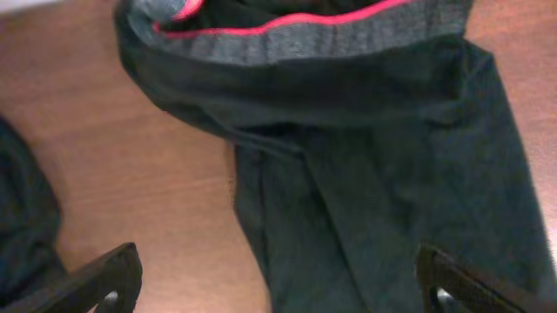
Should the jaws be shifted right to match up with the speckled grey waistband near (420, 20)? Yep
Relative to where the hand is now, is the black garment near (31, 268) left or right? Left
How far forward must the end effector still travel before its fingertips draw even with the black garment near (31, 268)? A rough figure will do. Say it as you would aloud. Thirteen centimetres
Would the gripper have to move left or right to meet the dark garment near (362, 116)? Right
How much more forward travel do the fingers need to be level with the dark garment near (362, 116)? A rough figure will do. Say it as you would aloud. Eighteen centimetres
